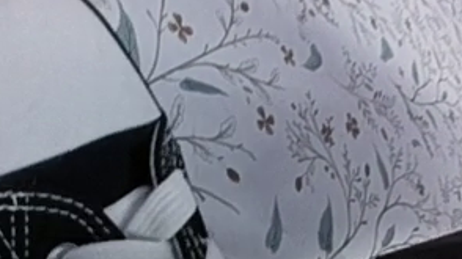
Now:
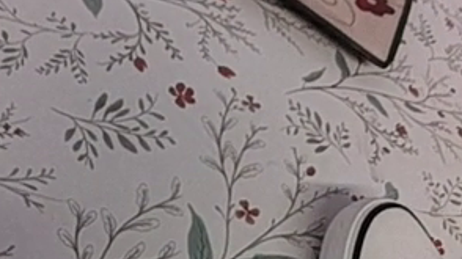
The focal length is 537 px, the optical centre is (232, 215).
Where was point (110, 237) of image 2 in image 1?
hidden
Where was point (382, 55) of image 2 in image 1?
out of view
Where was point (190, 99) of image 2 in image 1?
out of view
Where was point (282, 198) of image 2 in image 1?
[216, 24]
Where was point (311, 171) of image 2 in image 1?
[245, 7]
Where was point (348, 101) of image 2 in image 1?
out of view
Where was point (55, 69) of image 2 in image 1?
out of view
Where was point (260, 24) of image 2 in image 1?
out of view
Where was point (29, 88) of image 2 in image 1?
out of view
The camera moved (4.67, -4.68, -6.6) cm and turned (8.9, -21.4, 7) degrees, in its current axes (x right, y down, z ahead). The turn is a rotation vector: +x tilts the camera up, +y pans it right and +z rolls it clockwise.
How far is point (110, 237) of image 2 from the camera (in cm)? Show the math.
Match in image 1: hidden, so can't triangulate
Depth ≈ 25.4 cm
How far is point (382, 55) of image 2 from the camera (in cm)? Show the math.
Match in image 1: out of view, so can't triangulate
Depth ≈ 38.3 cm
